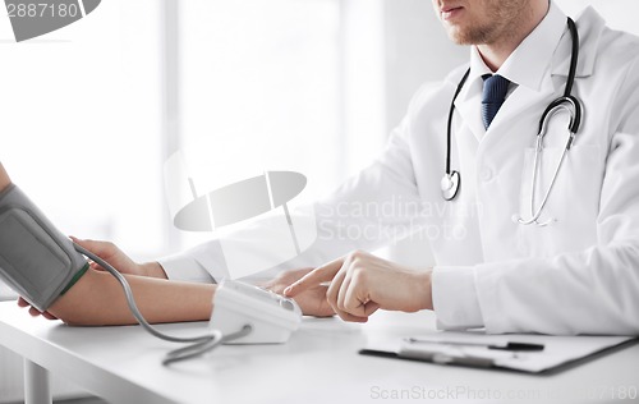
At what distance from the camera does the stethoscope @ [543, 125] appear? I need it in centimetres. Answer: 156.6 cm
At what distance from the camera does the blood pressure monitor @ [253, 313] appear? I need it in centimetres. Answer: 114.2 cm
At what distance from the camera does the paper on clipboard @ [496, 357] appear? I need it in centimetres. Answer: 100.1 cm
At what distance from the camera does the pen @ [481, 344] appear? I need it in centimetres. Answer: 111.6 cm
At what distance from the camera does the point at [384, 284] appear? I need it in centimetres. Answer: 126.1 cm
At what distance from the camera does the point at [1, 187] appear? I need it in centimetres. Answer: 120.5 cm
